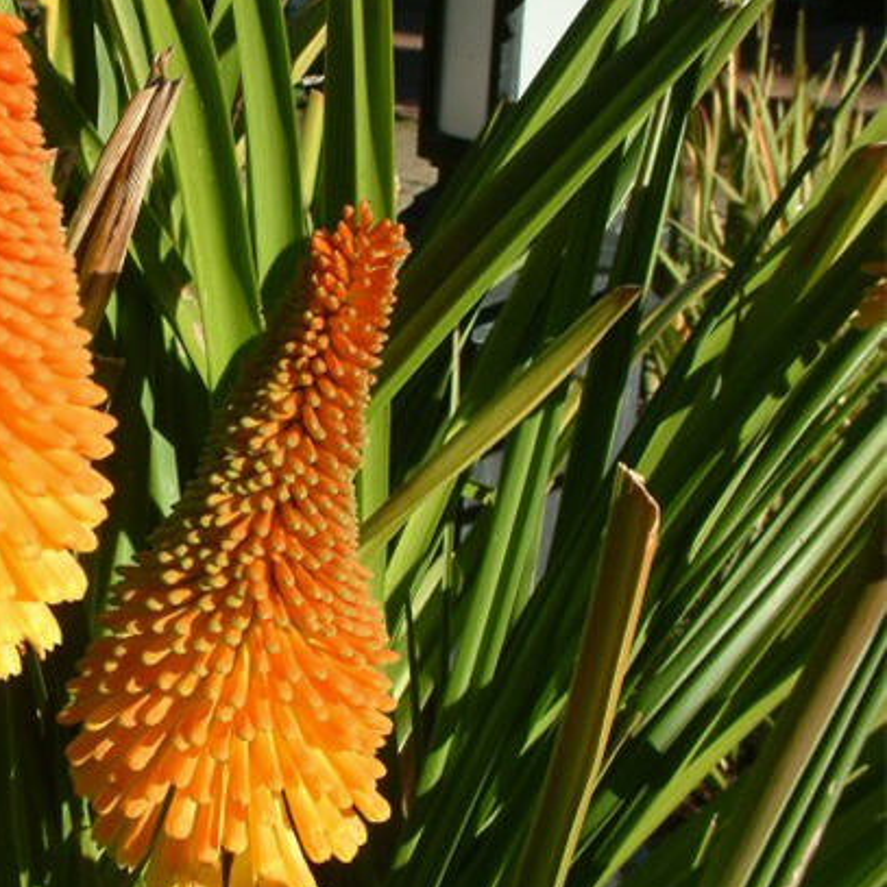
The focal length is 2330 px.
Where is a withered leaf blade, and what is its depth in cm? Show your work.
Pixel: (120, 190)
Edges: (81, 321), (166, 53)
Span in pixels = √((166 − 81)² + (321 − 53)²) = 281 px
Physical span ≈ 7.3 cm
Depth = focal length × physical span / span in pixels = 2330 × 7.3 / 281 = 60.5 cm
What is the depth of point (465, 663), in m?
0.715
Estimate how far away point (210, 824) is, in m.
0.553
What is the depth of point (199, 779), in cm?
54.8
